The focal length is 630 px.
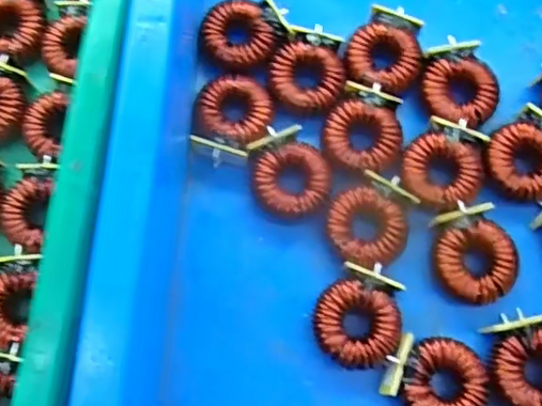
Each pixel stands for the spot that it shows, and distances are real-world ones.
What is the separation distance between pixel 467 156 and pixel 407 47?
5.9 cm

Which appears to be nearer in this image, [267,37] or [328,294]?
[328,294]

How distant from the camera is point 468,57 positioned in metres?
0.300

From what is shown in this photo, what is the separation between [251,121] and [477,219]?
0.351 ft

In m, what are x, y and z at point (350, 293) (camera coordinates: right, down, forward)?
(0.033, 0.038, 0.269)

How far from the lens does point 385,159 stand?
28.7 cm

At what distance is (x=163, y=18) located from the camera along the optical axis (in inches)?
8.42

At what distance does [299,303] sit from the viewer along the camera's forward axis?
0.283 metres

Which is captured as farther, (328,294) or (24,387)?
(328,294)

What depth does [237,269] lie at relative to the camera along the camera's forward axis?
28.1 centimetres

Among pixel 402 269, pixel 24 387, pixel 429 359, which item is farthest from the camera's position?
pixel 402 269

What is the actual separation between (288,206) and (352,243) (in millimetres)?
32

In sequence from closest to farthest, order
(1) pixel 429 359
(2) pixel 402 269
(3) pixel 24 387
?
(3) pixel 24 387, (1) pixel 429 359, (2) pixel 402 269

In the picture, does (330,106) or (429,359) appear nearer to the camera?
(429,359)

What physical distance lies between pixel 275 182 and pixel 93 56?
0.096 m

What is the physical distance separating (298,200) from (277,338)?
0.197 feet

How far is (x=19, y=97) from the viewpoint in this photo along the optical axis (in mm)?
290

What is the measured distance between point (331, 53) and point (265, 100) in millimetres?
40

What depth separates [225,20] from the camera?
0.298m

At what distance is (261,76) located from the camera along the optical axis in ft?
0.977

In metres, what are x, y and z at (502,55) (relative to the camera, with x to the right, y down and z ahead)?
(0.114, -0.073, 0.317)

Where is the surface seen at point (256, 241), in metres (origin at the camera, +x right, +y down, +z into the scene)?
(-0.007, 0.018, 0.289)

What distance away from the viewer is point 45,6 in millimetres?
301
